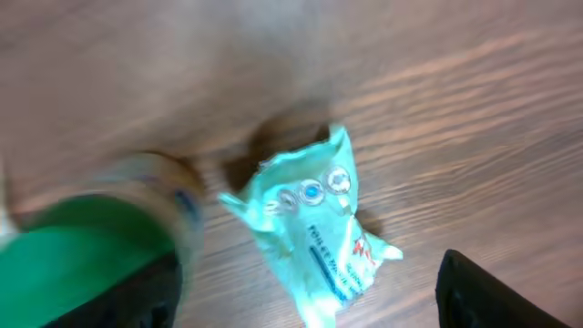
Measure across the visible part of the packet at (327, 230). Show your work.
Physical size: about 9.2 cm
Edge pixels: (276, 154), (367, 289)
Size in the image = sqrt((367 - 276)^2 + (289 - 154)^2) = 163 px
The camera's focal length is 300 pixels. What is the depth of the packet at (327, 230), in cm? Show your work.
Depth = focal length * physical size / size in the image = 300 * 9.2 / 163 = 16.9 cm
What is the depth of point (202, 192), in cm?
18.0
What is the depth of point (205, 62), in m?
0.16
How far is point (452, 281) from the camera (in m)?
0.08
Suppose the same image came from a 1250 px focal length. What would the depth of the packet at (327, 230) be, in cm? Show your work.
Depth = focal length * physical size / size in the image = 1250 * 9.2 / 163 = 70.6 cm
